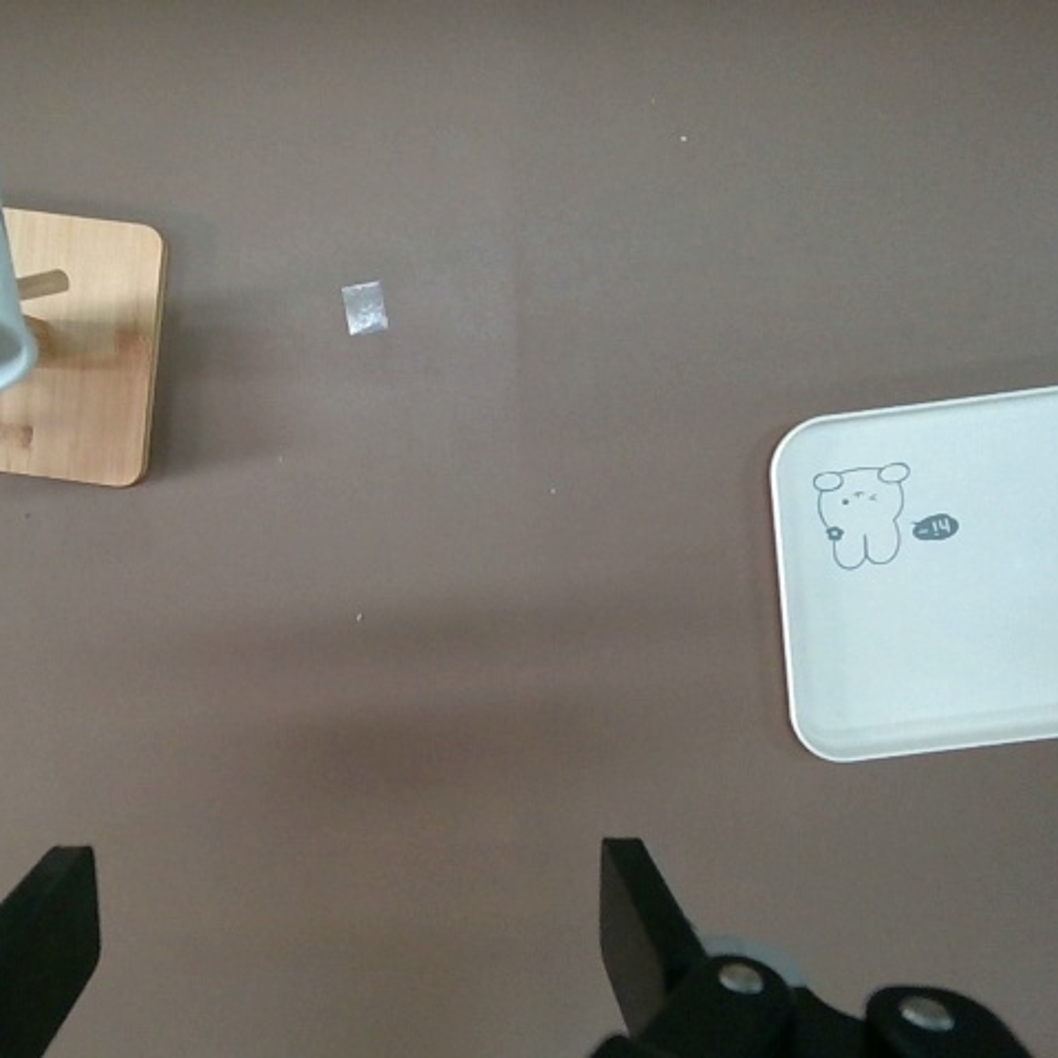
Trimming the picture strip by strip from its bottom, does the bear drawing at [858, 501] survive longer than the small pale scrap at [364, 303]?

no

To list the small pale scrap at [364, 303] after the bear drawing at [858, 501] when naming things across the image from one edge to the other, which edge, right or left, do you begin at?

right

Is the small pale scrap at [364, 303]'s pixel column index in the image lower than the bear drawing at [858, 501]'s?

yes

Treating the picture as a map oriented with south at the top, which is further south: the small pale scrap at [364, 303] or the bear drawing at [858, 501]?

the small pale scrap

